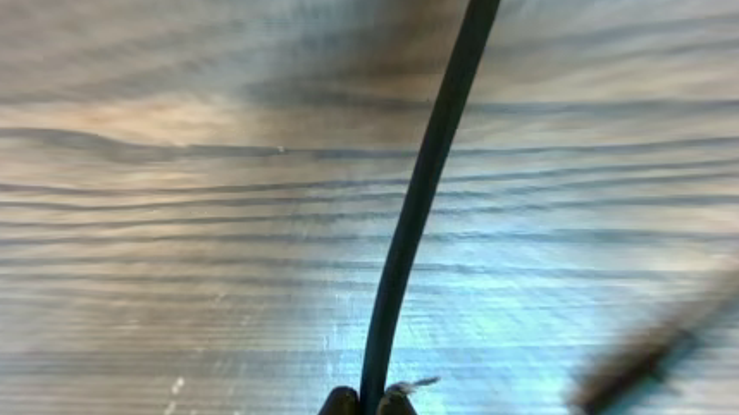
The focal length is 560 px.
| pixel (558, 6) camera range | 11.3 centimetres. |
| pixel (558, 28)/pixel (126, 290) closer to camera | Pixel (558, 28). |
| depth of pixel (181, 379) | 16.5 centimetres. |
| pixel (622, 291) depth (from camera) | 13.6 centimetres. |
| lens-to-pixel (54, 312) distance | 16.1 centimetres. |
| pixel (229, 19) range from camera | 12.2 centimetres. |
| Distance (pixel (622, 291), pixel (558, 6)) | 7.0 centimetres. |
